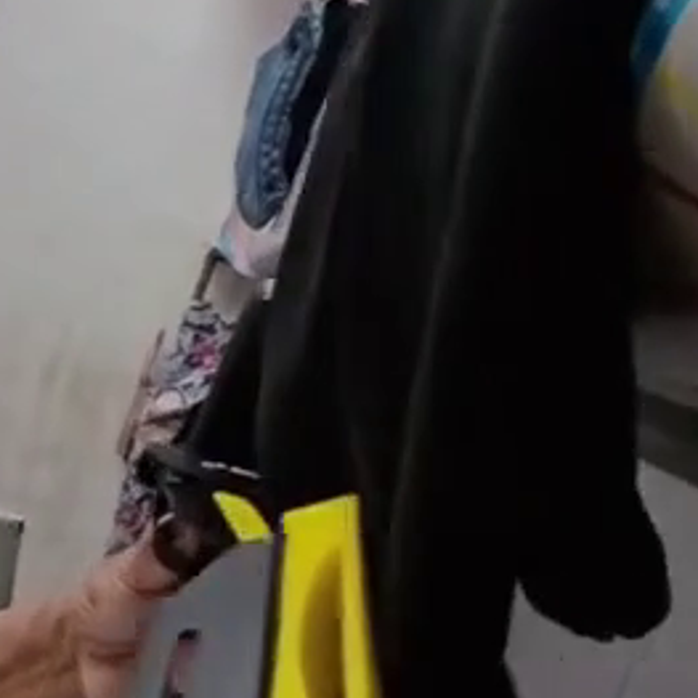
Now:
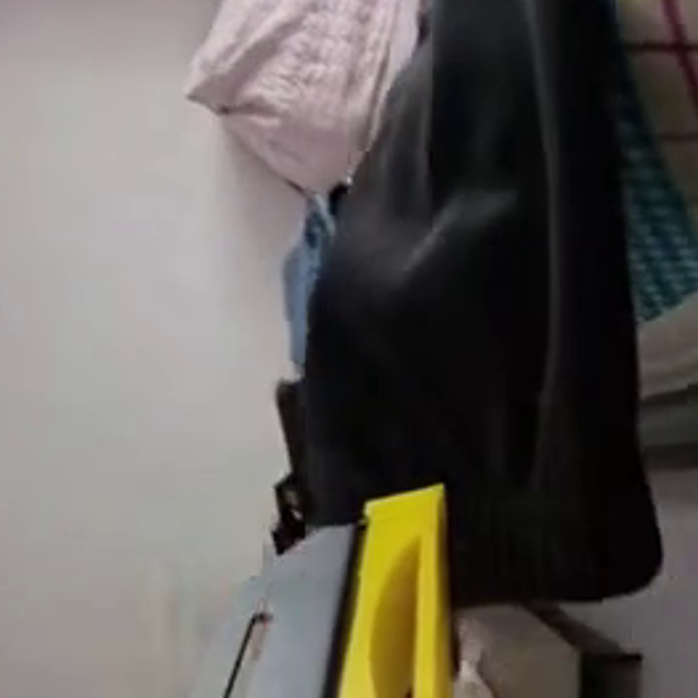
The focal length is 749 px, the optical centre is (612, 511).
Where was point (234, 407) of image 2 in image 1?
[170, 179]
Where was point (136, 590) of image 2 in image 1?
[16, 349]
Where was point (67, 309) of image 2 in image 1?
[34, 37]
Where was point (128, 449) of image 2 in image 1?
[50, 201]
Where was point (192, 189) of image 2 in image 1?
out of view
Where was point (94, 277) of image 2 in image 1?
[71, 11]
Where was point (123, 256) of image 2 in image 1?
out of view
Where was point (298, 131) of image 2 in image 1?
out of view
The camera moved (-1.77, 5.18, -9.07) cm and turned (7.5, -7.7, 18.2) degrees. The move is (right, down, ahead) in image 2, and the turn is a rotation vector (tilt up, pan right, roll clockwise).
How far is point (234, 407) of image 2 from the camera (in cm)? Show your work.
In image 1: (170, 179)
Lens distortion: too large to triangulate
Depth ≈ 218.9 cm
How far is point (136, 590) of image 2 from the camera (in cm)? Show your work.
In image 1: (16, 349)
Lens distortion: too large to triangulate
Depth ≈ 212.9 cm
